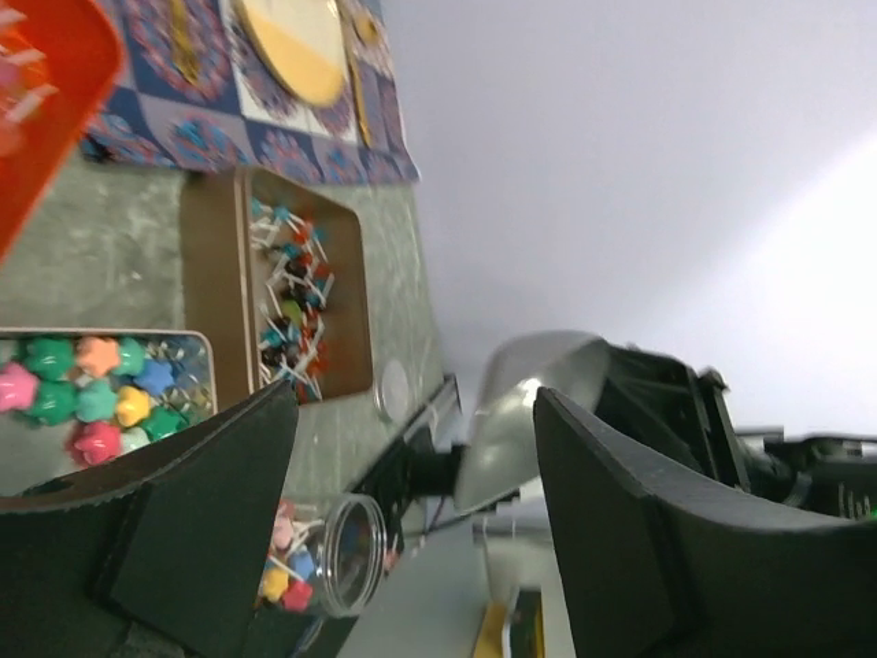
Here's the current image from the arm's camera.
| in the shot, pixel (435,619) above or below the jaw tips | Below. |
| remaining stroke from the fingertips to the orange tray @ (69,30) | 8.5 inches. |
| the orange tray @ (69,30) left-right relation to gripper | Left. |
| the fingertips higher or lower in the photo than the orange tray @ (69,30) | Lower. |
